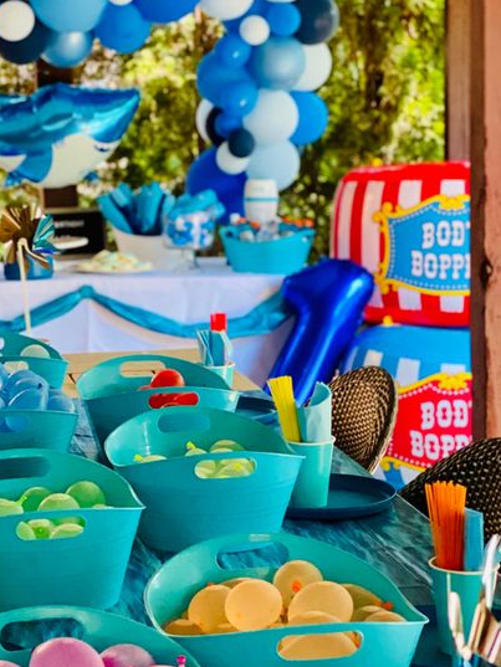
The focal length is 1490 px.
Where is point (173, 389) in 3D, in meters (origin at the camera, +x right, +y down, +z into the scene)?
(-0.14, 0.10, 2.77)

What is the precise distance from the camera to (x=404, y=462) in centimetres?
547

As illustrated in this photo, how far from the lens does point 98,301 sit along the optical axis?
5.56 m

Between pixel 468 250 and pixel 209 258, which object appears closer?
pixel 468 250

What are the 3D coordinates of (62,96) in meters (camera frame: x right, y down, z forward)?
(-0.74, -0.94, 5.94)

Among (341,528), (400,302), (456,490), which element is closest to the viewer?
(456,490)

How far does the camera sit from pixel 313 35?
6128 millimetres

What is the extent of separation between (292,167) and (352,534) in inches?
171

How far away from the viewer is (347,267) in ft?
18.5

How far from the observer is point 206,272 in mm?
5891

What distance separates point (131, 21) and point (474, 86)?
1.74 meters

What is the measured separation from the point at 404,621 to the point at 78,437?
1.64m

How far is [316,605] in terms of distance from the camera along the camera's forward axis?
1.49 metres

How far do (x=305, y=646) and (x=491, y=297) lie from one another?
3.36m

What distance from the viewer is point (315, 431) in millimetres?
2313

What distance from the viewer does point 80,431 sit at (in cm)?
305

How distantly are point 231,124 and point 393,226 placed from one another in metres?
1.02

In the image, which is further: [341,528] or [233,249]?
[233,249]

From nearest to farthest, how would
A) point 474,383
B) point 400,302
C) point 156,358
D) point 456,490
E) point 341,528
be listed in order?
point 456,490 → point 341,528 → point 156,358 → point 474,383 → point 400,302

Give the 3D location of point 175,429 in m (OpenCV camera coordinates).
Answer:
(-0.13, 0.16, 2.53)

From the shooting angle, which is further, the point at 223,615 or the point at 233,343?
the point at 233,343

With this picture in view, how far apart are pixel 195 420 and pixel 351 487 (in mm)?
283

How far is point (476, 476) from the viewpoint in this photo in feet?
8.48
